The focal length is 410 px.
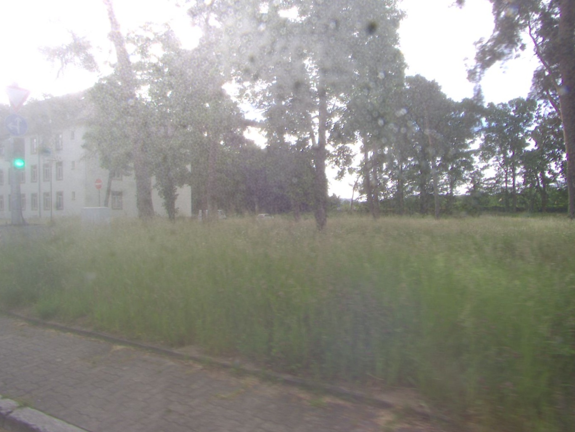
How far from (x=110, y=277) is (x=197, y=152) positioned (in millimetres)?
22064

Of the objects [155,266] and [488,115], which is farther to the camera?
[488,115]

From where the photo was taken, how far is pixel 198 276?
16.4 feet

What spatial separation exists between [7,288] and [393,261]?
568 cm

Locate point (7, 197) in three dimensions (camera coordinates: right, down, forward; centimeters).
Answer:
(-3917, -252, 5894)

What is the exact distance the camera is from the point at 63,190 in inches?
2018

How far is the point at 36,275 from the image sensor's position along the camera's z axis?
6431mm

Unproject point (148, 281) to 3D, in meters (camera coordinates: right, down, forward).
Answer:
(-1.75, 0.79, 5.28)

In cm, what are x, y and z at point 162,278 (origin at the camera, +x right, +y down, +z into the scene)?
(-161, 78, 539)

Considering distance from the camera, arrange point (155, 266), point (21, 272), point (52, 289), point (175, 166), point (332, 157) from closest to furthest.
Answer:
point (155, 266), point (52, 289), point (21, 272), point (332, 157), point (175, 166)

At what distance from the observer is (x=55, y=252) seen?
6281 millimetres

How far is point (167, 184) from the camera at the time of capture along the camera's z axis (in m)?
27.7

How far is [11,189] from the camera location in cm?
5834

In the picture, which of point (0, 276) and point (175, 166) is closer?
point (0, 276)

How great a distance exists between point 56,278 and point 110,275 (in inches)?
50.0

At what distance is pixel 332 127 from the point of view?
73.7 ft

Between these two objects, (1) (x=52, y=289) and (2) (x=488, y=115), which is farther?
(2) (x=488, y=115)

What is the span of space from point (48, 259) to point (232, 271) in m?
4.12

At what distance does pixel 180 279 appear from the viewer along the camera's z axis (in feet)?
16.8

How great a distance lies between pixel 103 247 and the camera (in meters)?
6.49

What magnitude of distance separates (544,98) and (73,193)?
53256 millimetres

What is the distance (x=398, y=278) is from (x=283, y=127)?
53.2ft

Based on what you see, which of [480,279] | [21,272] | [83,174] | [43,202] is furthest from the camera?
[43,202]
